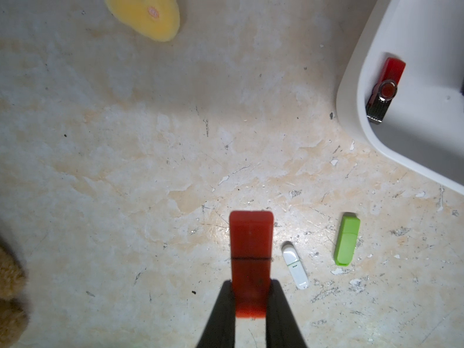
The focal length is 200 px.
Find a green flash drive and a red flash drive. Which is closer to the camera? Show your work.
Green flash drive: pixel (346, 239), depth ≈ 22.8 cm
Red flash drive: pixel (251, 241), depth ≈ 7.2 cm
Compare the depths: 7.2 < 22.8
Answer: red flash drive
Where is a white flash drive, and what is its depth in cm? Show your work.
Position in the image: (295, 266)
Endpoints: (285, 243), (305, 288)
Size in pixels = √((305 - 285)² + (288 - 243)²) = 49 px
Physical size ≈ 6.0 cm
Depth = focal length · physical size / size in pixels = 200 · 6.0 / 49 = 24.5 cm
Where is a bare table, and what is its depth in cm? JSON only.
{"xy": [133, 152], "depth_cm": 21.0}
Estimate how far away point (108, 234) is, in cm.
22.9
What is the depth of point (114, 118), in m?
0.202
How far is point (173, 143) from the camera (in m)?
0.209
